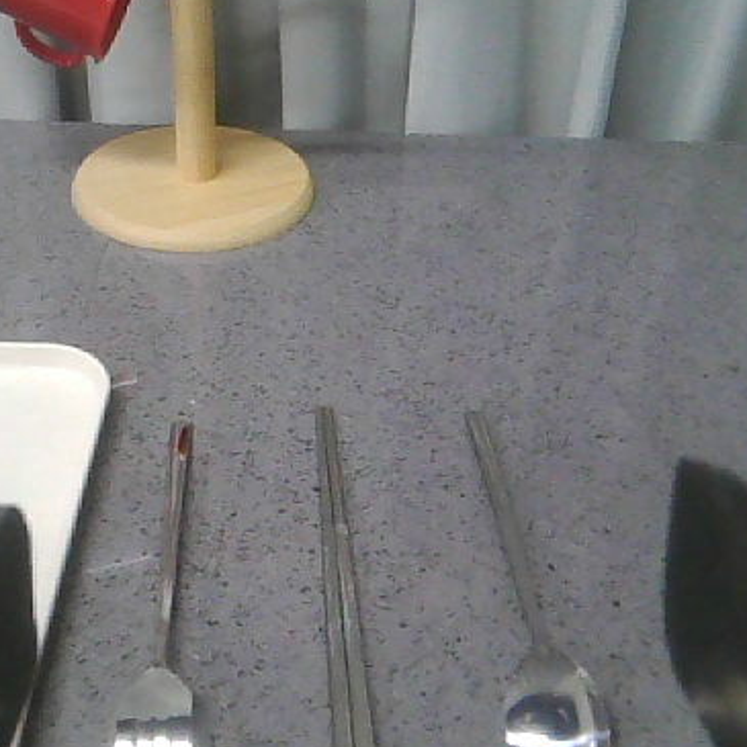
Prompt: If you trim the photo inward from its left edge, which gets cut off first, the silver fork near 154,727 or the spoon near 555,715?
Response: The silver fork

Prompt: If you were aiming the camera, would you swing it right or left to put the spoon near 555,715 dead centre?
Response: Right

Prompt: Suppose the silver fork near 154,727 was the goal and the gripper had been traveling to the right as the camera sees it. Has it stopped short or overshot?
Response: Overshot

